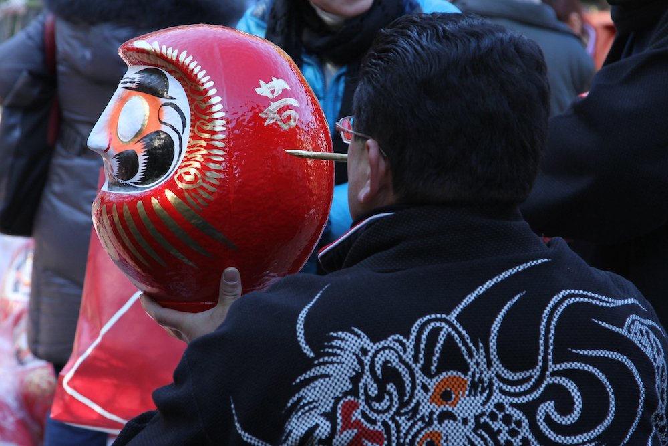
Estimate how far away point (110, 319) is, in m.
3.584
